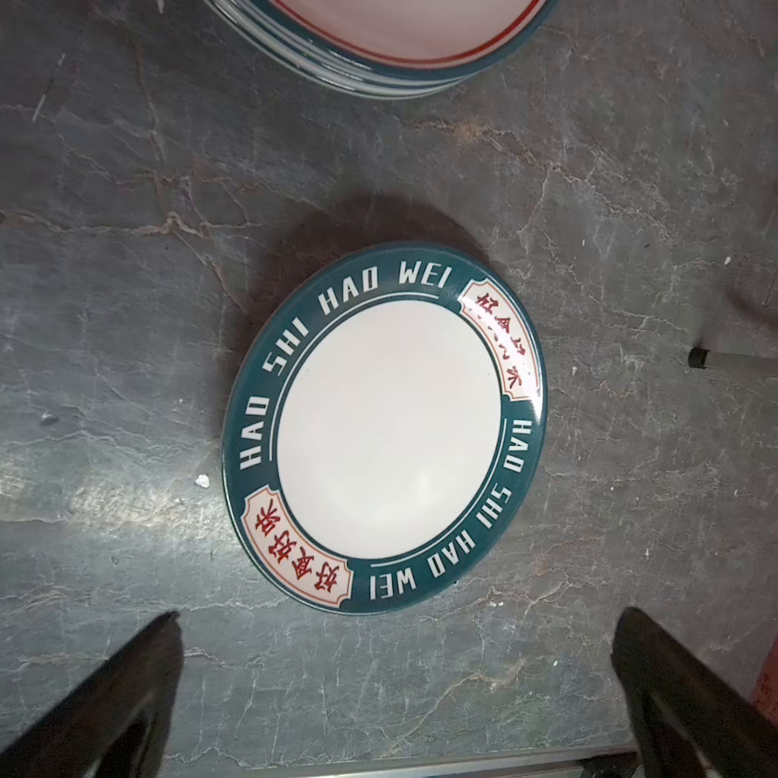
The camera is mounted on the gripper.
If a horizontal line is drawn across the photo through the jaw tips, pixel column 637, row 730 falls below it.
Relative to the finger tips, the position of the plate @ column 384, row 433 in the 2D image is higher.
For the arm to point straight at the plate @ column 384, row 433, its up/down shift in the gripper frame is 4.2 centimeters down.
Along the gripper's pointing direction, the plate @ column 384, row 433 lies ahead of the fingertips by 14.0 centimeters.
